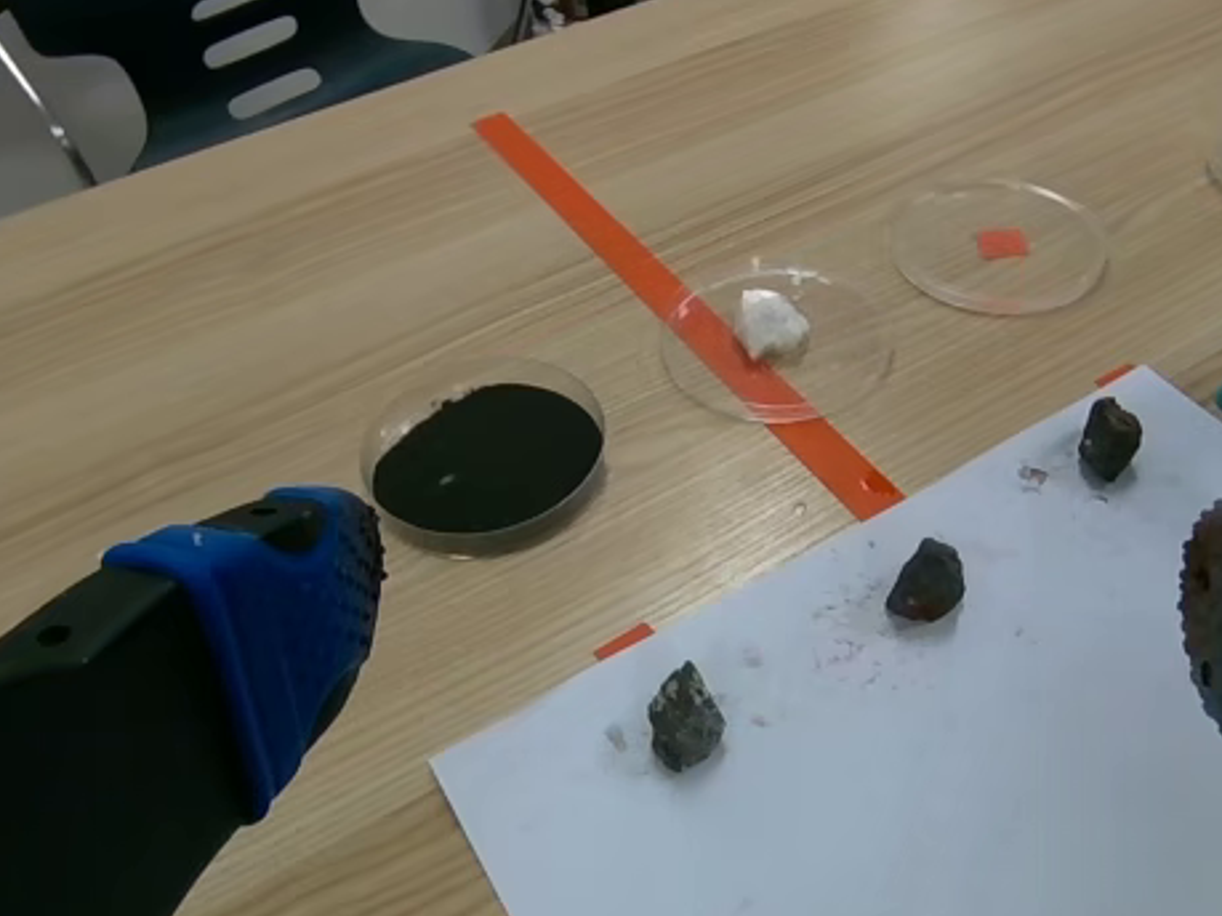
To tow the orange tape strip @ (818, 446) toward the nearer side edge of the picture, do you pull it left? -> no
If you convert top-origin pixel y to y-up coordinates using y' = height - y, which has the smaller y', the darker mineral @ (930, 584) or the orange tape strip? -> the darker mineral
